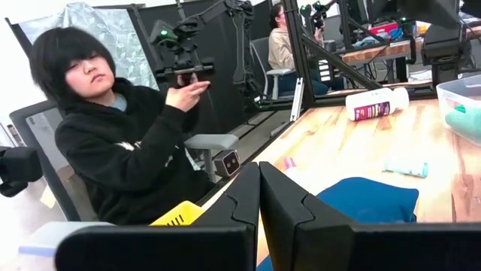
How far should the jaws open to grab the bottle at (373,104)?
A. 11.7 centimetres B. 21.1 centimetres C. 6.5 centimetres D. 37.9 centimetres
C
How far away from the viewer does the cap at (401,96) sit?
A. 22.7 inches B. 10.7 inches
A
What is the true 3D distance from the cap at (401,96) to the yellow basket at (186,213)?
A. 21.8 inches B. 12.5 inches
A
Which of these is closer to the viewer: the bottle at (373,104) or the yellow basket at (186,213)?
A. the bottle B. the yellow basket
B
